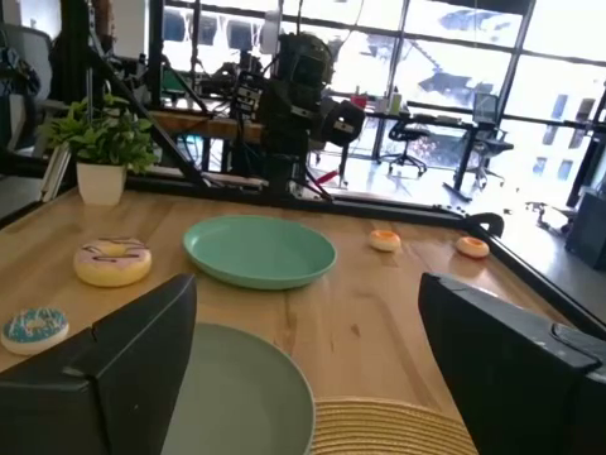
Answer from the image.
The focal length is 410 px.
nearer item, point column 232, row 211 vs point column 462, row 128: Point column 232, row 211.
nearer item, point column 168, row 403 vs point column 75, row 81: Point column 168, row 403.
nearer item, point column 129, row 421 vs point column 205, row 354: Point column 129, row 421.
